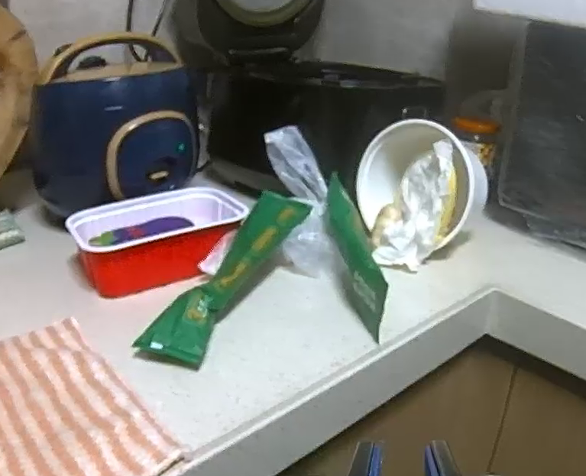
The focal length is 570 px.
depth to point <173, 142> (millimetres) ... 643
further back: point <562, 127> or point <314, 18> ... point <314, 18>
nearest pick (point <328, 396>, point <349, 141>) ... point <328, 396>
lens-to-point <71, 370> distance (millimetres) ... 403
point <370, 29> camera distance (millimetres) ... 948
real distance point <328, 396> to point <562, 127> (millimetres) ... 430
